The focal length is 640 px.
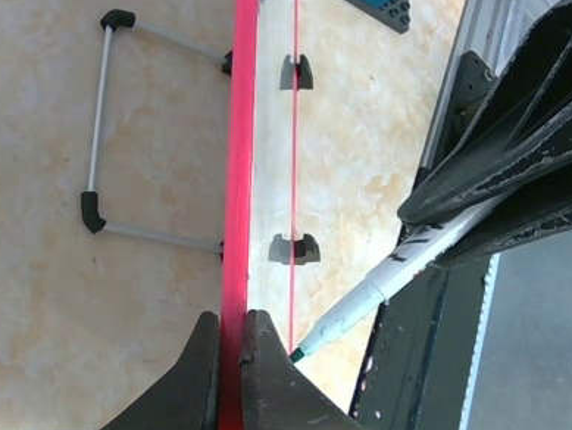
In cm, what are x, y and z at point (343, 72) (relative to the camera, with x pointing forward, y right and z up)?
(58.4, 5.0, 12.7)

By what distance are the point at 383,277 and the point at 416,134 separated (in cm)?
46.5

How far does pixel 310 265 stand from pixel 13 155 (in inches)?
9.29

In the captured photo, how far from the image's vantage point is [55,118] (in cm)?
38.9

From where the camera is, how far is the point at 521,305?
670mm

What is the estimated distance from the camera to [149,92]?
1.448 feet

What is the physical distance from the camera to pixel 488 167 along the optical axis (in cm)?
18.0

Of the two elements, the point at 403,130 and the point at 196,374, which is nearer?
the point at 196,374

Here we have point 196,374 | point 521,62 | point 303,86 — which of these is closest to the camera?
point 196,374

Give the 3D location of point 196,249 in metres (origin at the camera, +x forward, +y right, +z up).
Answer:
(0.434, -0.063, -0.024)

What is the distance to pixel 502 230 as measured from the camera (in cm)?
18.3

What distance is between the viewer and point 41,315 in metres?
0.35

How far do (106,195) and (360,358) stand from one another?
242mm

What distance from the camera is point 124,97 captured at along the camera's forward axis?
427mm

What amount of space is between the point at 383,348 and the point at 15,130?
330 mm

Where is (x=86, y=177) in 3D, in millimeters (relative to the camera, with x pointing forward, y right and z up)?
(393, -127, 24)

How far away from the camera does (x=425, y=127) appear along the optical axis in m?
0.65

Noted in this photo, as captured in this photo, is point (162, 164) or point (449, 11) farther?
point (449, 11)

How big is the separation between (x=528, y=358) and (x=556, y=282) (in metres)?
0.12

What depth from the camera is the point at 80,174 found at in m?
0.39

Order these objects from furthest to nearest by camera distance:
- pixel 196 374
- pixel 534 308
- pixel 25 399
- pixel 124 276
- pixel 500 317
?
pixel 534 308 > pixel 500 317 > pixel 124 276 > pixel 25 399 > pixel 196 374

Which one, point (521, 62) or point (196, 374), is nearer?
point (196, 374)

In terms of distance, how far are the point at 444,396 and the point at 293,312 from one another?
17.7cm
